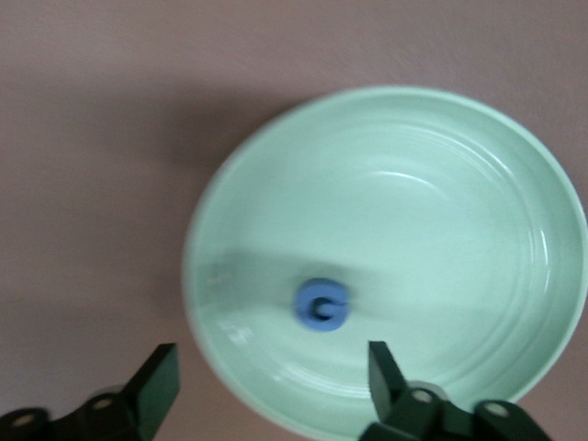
Distance of the mint green plate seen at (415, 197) from the lens? No need to be exact. Tell me briefly. Somewhere near 0.19 meters.
Should the TCP slide left or right to align with the mint green plate? Answer in a sentence. Pretty sure it's right.
To point my fingers straight at the mint green plate, up or down in my image? Tell me briefly. Up from the camera's view.
